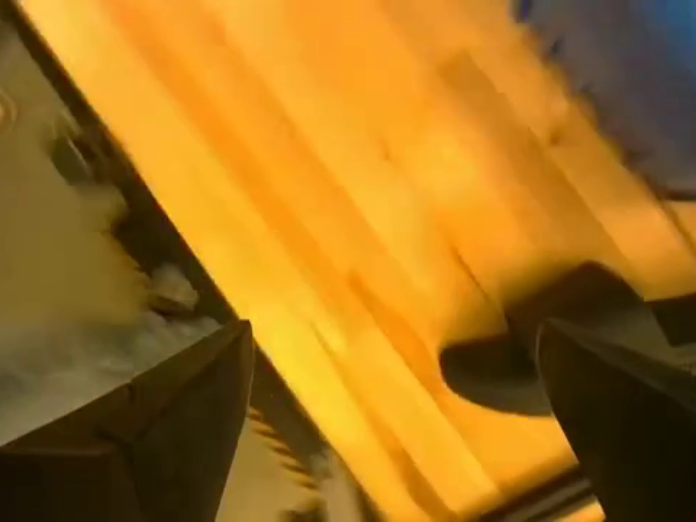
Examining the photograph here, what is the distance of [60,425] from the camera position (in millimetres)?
62

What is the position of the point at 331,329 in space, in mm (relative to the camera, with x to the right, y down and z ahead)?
(-13, 53, 370)

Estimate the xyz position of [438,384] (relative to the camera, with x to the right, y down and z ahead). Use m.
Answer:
(0.069, 0.094, 0.358)

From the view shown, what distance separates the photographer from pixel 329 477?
0.388 metres

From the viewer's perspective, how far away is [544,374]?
0.105 metres

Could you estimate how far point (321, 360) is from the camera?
37.5cm

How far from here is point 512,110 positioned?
0.322 metres

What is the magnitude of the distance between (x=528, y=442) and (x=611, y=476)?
0.291 m

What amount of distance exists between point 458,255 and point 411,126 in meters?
0.100

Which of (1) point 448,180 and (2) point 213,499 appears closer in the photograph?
(2) point 213,499

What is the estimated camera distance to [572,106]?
0.312 m

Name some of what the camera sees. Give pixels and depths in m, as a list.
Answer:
- dark slide (595, 302): 0.268 m

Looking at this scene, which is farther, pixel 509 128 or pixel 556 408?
pixel 509 128

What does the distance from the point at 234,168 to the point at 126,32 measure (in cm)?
13.4

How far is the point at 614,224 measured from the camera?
31.5 centimetres

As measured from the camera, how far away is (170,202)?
379 millimetres

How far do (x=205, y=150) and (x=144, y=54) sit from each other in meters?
0.087

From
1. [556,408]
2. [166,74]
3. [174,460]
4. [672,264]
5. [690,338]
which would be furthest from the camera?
[166,74]
